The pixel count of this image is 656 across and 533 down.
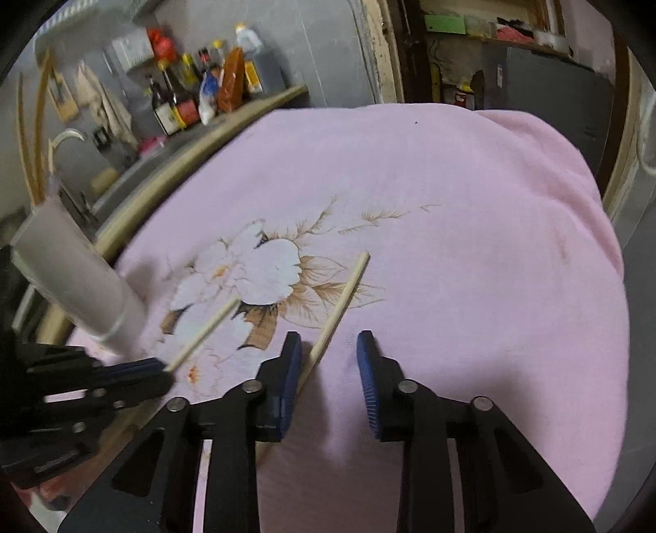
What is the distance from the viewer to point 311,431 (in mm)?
99

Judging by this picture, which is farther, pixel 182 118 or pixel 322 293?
pixel 182 118

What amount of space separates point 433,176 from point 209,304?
19.3 cm

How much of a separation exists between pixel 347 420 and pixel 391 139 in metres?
0.24

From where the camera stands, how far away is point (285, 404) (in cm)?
7.5

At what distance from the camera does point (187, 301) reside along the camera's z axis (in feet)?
0.54

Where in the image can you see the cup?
(78, 287)

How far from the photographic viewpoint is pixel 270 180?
0.23 m

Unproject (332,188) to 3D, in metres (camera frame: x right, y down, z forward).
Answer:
(0.006, -0.069, 0.197)

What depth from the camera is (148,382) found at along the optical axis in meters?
0.11

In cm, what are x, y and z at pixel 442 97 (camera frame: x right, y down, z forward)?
(75.4, -113.4, 119.7)

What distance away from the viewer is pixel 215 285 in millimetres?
165

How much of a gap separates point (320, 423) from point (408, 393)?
1.90 inches

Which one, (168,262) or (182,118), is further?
(182,118)

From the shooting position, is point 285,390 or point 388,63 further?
point 388,63

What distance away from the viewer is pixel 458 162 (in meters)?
0.18

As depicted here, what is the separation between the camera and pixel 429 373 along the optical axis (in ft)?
0.33
